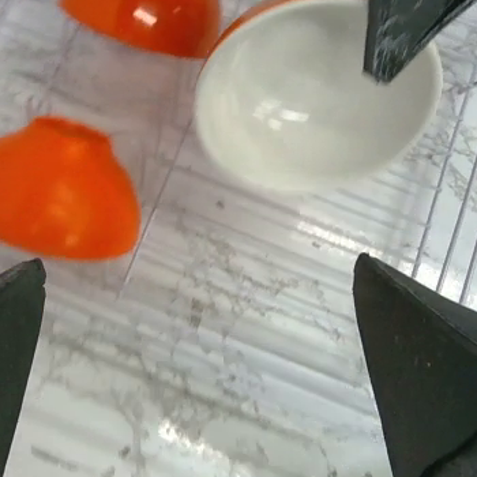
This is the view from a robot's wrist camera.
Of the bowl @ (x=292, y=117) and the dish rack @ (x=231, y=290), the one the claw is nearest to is the bowl.
